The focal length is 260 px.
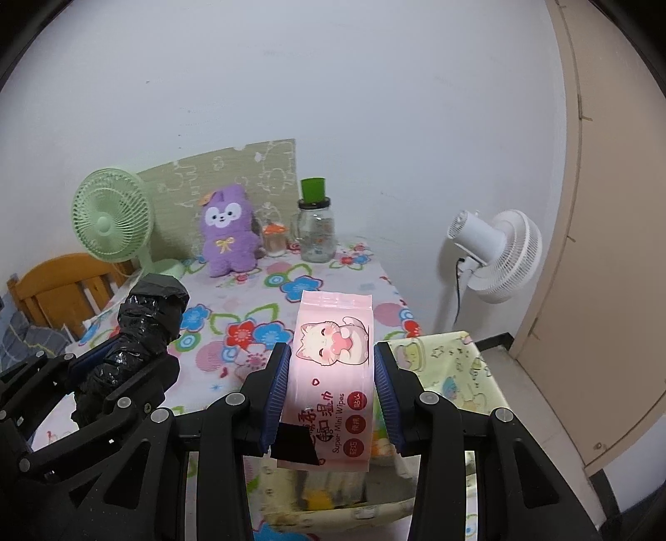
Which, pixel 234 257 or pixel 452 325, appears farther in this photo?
pixel 452 325

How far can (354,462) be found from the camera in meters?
0.091

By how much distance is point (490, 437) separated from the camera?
5.8 centimetres

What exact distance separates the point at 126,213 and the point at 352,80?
1.957 feet

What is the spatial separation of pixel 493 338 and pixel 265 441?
4.554 ft

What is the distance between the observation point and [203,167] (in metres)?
0.547

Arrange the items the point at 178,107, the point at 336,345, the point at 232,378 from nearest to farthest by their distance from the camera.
the point at 336,345, the point at 232,378, the point at 178,107

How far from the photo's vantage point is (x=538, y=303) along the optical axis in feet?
2.991

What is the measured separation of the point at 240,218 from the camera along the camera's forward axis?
55.0cm

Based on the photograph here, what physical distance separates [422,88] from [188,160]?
2.131ft

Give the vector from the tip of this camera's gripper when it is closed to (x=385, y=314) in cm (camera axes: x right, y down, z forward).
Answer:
(8.9, 1.3, 28.8)

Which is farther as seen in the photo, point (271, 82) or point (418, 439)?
point (271, 82)

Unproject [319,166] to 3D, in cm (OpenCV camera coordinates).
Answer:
(-3.0, -30.2, 60.2)

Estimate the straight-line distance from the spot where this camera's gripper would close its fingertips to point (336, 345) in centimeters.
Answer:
1.4

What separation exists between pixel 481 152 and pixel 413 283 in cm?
50.1

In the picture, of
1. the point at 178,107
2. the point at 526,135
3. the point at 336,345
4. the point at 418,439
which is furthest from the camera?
the point at 526,135

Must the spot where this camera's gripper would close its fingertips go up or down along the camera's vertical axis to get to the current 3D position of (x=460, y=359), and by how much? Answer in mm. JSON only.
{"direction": "down", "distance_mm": 39}

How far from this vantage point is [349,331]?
0.403ft

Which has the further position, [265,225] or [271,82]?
[265,225]

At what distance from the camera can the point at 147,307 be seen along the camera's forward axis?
0.116 meters

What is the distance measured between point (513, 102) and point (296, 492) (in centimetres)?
107.1

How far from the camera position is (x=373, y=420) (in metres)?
0.099

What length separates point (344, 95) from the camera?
0.508m

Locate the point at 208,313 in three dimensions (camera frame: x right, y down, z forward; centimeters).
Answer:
(-23.1, 5.3, 44.3)

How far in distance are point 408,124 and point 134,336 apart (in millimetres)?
717

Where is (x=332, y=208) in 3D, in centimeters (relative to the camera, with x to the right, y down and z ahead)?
(0.5, -20.6, 66.5)

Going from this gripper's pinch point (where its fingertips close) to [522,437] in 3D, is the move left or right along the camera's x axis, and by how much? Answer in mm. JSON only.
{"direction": "right", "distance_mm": 56}
